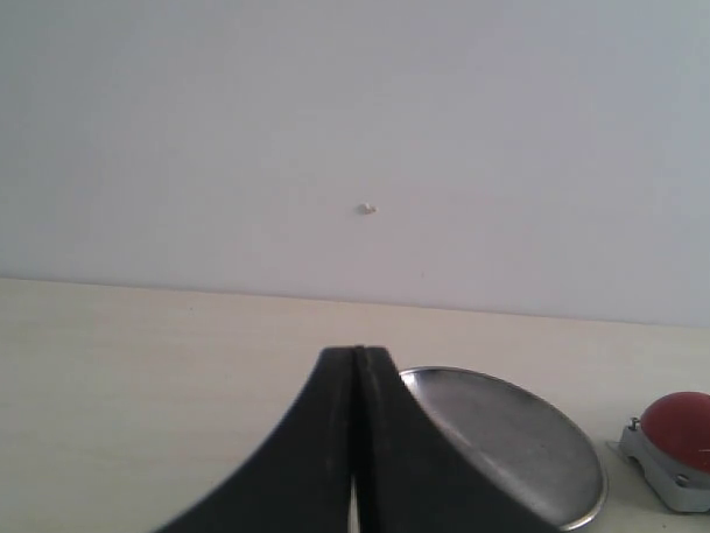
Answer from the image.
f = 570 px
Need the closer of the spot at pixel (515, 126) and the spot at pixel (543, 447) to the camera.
the spot at pixel (543, 447)
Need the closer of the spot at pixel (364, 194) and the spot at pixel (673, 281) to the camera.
the spot at pixel (364, 194)
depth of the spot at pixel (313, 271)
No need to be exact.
28in
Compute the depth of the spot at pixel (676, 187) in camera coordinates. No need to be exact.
29in
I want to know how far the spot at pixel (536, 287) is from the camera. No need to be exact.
30in
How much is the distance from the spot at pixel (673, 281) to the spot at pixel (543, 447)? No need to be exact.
16in
